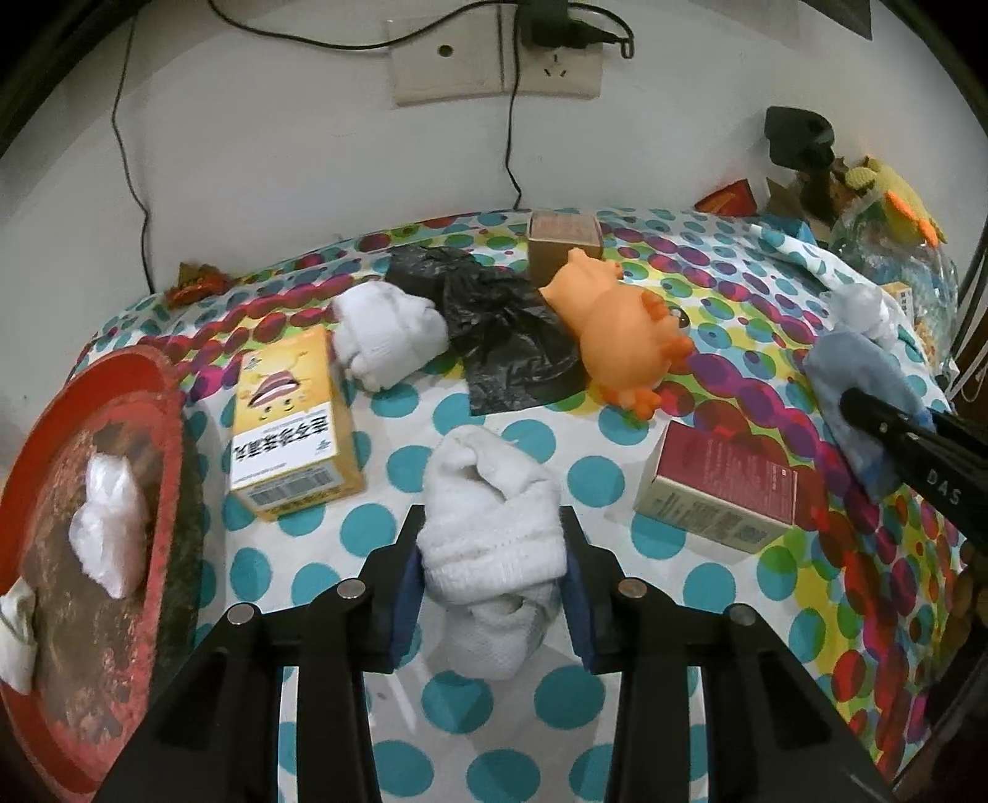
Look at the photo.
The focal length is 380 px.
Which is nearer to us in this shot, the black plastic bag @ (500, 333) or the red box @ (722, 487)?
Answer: Should be the red box.
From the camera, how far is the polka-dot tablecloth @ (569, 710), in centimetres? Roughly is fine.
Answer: I'd estimate 10 cm.
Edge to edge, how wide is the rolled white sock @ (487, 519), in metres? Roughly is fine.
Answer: Just about 0.04 m.
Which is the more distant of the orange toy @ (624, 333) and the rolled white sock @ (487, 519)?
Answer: That would be the orange toy.
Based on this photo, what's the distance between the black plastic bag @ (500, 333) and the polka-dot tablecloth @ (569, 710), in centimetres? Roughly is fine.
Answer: They're about 16 cm apart.
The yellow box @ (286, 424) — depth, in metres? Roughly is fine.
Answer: Roughly 0.14 m from the viewpoint.
